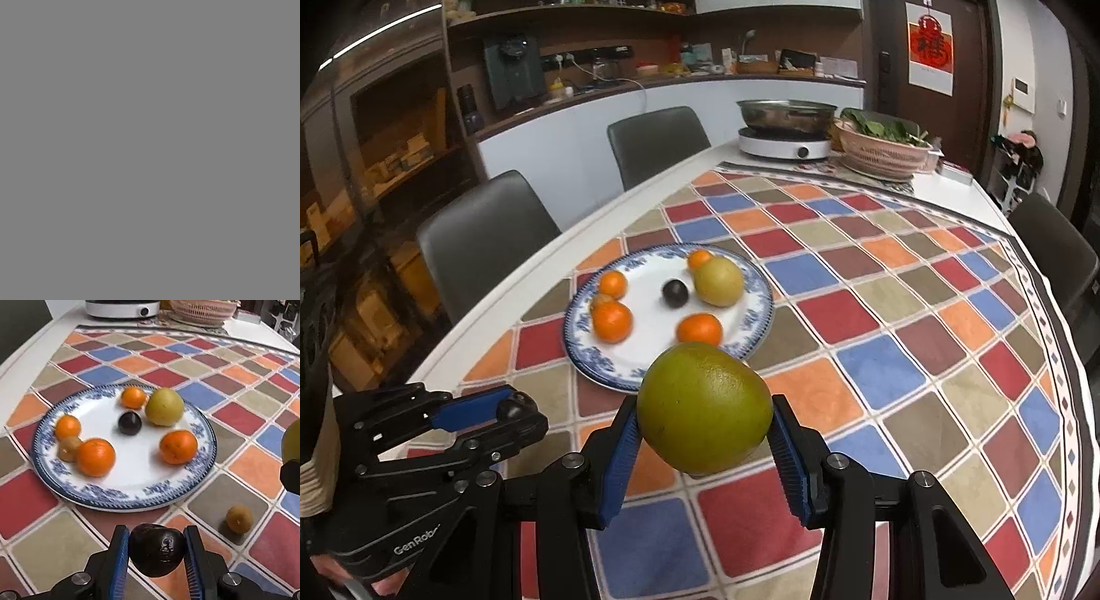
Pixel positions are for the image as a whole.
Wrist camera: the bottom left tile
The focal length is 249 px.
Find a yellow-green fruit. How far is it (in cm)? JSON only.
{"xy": [164, 406], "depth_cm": 28.6}
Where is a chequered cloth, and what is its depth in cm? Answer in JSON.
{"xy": [239, 370], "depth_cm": 47.9}
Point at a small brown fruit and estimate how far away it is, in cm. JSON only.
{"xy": [68, 449], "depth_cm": 24.8}
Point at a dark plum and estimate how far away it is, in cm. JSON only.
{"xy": [156, 550], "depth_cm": 10.2}
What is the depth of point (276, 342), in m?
0.73
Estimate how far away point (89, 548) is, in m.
0.20
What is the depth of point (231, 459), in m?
0.29
